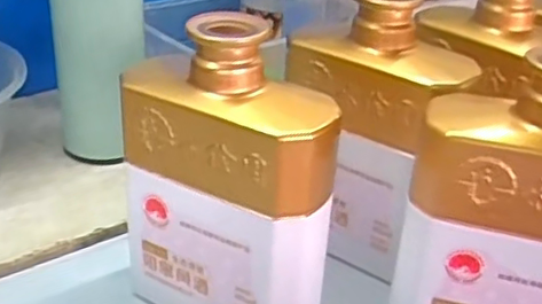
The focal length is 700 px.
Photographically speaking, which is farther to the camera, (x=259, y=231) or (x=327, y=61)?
(x=327, y=61)

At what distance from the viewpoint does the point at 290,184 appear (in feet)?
1.034

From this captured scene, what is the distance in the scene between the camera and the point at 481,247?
329 mm

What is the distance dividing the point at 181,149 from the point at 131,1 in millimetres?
186

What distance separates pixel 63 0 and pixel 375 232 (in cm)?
25.7

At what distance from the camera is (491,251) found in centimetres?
32.8

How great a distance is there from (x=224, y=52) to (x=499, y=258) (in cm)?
15.9

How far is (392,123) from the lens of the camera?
0.384 m

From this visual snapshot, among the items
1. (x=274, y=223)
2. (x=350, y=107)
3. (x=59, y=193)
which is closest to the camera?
(x=274, y=223)

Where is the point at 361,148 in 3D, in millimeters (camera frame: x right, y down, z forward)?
(51, -2, 401)

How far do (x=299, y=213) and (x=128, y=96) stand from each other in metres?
0.101

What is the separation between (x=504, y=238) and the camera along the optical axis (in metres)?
0.323

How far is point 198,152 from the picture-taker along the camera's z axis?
1.074 ft

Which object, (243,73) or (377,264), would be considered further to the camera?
(377,264)

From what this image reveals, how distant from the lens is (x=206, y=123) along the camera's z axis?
0.320 m

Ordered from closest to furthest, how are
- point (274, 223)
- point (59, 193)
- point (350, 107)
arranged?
point (274, 223), point (350, 107), point (59, 193)

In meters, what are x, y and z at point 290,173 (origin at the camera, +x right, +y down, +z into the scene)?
(0.009, 0.010, 0.313)

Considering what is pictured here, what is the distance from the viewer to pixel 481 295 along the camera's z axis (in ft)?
1.116

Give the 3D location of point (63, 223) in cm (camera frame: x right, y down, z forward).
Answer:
(-13.2, 4.5, 43.9)

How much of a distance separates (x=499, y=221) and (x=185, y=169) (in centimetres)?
14.7

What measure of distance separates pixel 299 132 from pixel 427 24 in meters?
0.187

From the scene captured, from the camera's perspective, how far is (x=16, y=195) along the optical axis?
46.8 cm
